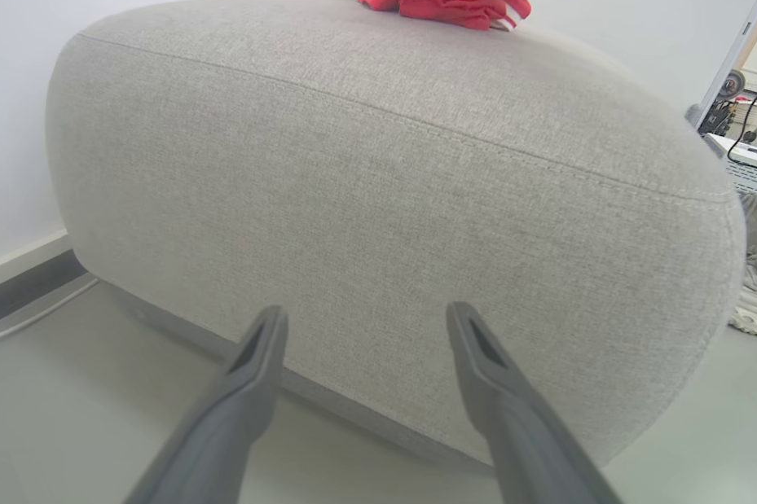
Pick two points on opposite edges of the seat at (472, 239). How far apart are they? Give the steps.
True size ≈ 49.7 cm
Edge pixels: (68, 42), (704, 352)
Size in pixels = sqrt((704 - 68)^2 + (352 - 42)^2) = 708 px
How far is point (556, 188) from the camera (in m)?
0.211
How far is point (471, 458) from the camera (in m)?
0.297
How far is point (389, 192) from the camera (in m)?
0.237
